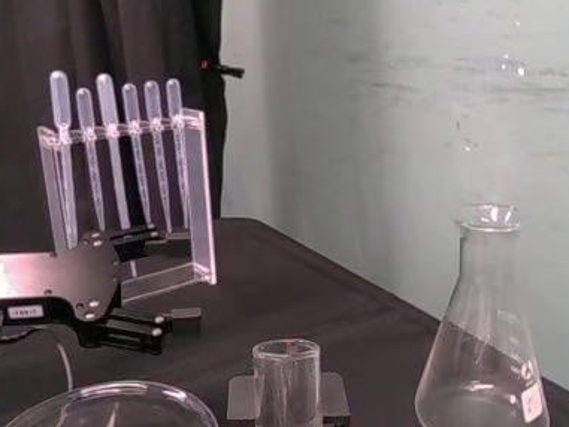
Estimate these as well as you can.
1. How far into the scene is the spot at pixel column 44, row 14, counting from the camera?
102.6cm
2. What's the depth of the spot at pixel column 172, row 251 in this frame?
42.5cm
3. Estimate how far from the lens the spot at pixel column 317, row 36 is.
107.1cm
